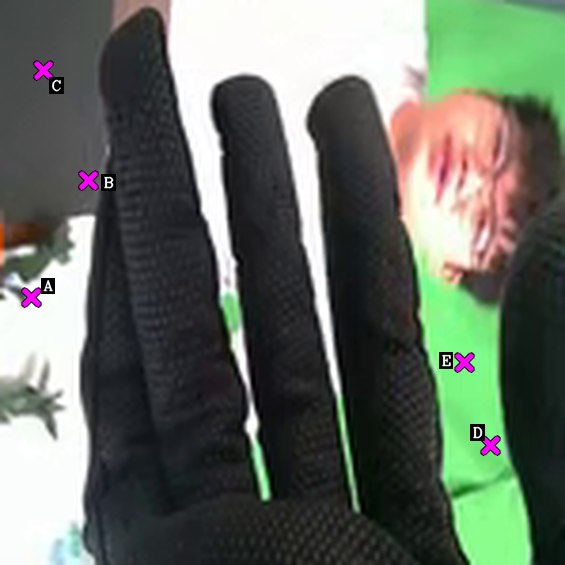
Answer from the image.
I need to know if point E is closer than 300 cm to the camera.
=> yes
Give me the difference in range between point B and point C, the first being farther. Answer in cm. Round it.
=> 5 cm
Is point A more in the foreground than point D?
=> yes
